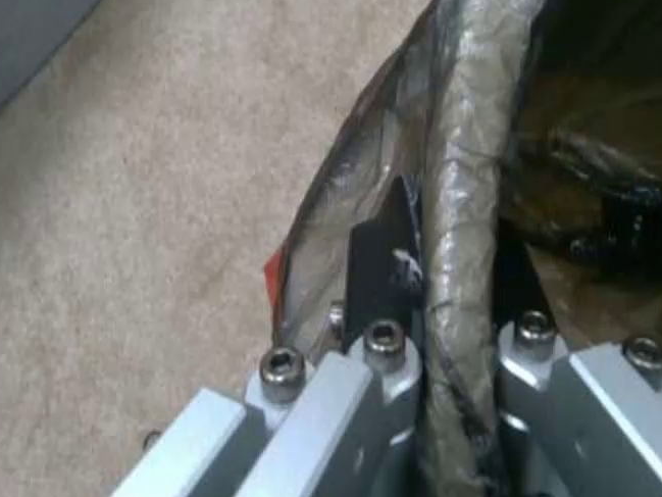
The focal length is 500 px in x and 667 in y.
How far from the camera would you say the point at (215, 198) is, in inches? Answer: 18.8 in.
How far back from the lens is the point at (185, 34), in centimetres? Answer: 55.6 cm.
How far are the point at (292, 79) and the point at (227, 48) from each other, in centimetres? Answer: 8.0 cm.
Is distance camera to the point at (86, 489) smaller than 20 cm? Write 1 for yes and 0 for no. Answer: 0
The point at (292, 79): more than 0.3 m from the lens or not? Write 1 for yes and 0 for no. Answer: 1
